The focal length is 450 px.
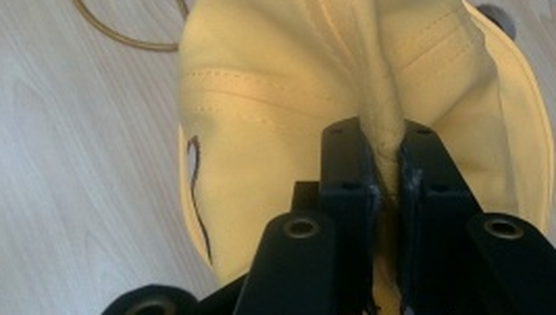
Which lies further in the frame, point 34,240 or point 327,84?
point 34,240

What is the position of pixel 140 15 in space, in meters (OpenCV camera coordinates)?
(-0.111, -0.116, 0.380)

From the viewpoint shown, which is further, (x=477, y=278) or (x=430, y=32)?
(x=430, y=32)

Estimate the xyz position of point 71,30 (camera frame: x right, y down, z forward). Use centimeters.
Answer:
(-16.1, -10.1, 37.3)

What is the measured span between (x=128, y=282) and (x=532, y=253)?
12.40 inches

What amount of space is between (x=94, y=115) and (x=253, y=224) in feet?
0.870

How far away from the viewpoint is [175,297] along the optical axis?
6.4 centimetres

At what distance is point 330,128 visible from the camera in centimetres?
11.0

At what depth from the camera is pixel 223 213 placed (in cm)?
13.7

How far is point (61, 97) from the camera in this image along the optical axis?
1.183ft

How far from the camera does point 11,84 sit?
360mm

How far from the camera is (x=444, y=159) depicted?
0.280ft

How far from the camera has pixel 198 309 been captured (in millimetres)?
64

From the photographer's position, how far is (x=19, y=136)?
1.154ft

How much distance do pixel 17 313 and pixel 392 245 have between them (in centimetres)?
31.4

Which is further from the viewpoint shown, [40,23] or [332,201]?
[40,23]

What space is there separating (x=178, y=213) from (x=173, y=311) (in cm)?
29.2

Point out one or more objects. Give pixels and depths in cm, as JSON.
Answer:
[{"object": "yellow hat", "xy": [327, 84], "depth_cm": 12.8}]
